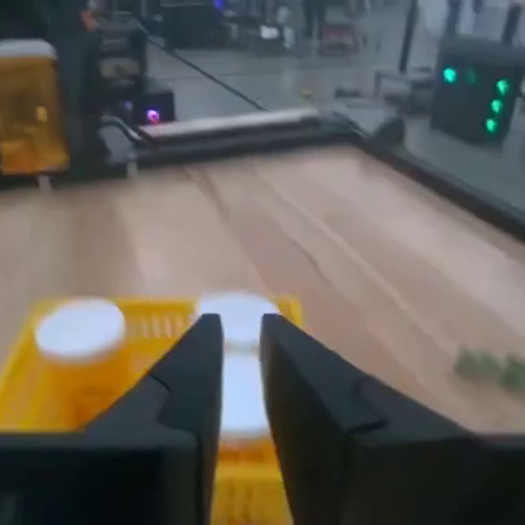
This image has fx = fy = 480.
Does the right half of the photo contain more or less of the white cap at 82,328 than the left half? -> less
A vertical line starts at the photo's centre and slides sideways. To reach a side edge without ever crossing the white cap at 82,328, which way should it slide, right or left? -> right
